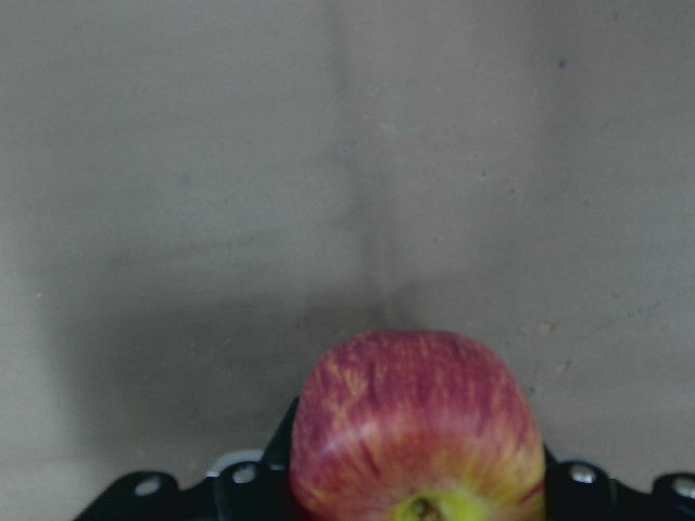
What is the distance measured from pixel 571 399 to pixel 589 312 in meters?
0.030

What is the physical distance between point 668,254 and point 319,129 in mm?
110

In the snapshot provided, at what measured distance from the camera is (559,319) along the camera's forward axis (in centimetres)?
15.6

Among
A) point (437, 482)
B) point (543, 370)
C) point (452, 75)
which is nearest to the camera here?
point (437, 482)

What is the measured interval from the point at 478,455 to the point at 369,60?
103mm

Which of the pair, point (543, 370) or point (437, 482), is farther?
point (543, 370)

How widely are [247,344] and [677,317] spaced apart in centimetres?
13.3

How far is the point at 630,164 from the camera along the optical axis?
145 millimetres

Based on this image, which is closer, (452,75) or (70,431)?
(452,75)

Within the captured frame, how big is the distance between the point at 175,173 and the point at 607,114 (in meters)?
0.124

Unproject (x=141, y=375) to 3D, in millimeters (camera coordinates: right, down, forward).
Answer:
(-69, 37, 162)

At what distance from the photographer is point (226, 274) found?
154 millimetres

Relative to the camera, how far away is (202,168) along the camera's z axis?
14.6cm

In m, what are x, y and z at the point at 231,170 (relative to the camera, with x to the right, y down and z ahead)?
(-0.036, -0.026, 0.146)

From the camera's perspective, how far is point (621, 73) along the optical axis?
5.48 inches

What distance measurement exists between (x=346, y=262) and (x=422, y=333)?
0.038 meters

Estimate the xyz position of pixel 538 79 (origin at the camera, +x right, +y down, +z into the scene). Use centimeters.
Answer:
(5.0, -5.0, 14.0)

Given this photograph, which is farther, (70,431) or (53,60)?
(70,431)

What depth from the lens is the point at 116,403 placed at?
0.165 meters

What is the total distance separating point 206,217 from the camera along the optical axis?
0.491 feet

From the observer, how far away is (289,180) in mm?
147

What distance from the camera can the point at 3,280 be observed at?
6.13 inches

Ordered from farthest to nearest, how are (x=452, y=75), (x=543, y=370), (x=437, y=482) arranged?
(x=543, y=370), (x=452, y=75), (x=437, y=482)
